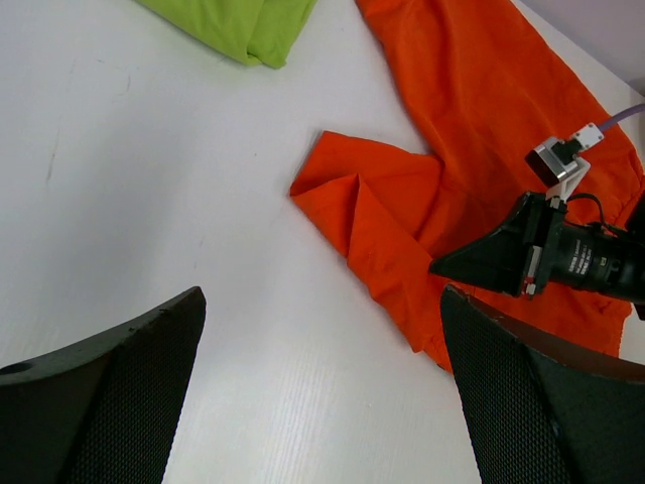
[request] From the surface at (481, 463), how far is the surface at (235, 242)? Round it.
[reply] It comes to 26 centimeters.
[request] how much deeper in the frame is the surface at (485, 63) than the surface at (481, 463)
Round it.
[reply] Around 39 centimeters, I think.
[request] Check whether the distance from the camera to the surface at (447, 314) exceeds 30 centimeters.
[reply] No.
